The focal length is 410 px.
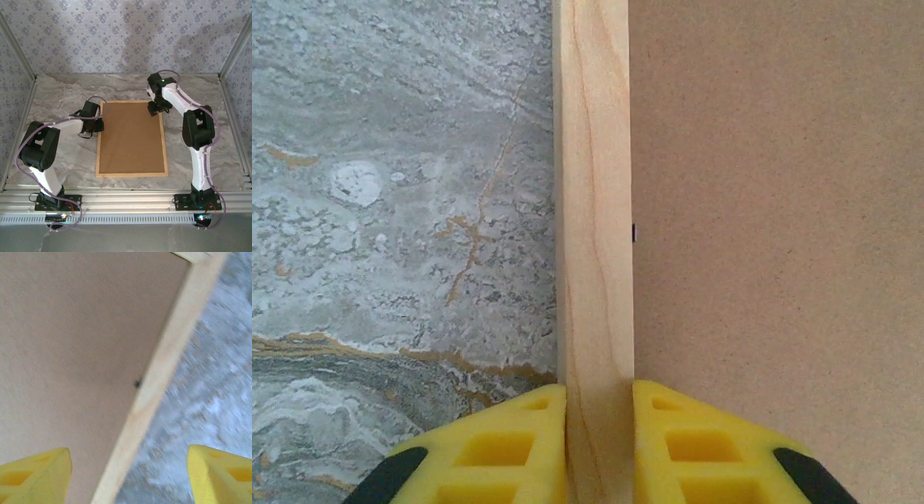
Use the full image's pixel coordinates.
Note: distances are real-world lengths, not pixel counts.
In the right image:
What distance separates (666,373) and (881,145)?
0.298 feet

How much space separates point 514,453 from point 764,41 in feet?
0.39

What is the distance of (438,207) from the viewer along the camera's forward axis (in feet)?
0.31

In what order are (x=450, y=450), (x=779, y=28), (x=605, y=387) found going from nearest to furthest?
(x=450, y=450) → (x=605, y=387) → (x=779, y=28)

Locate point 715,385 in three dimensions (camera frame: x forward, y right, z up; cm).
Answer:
(10.8, 3.2, -3.5)

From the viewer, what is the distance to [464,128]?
0.10m

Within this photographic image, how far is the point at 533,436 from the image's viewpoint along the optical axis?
6.8 cm

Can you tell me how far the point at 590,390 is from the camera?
88 mm

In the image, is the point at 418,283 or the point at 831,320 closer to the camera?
the point at 418,283

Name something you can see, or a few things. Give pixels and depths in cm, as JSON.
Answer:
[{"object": "table", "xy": [399, 210], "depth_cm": 9.3}, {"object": "board", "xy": [777, 210], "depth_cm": 11.2}]

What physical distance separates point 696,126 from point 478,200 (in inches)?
2.33

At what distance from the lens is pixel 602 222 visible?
0.09 m

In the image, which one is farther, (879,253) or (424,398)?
(879,253)

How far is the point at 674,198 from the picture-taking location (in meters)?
0.11

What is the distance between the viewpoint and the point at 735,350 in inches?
4.30

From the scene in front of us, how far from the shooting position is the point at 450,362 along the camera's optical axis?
9.6 cm

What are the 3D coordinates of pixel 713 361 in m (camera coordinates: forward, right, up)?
(0.108, 0.032, -0.029)
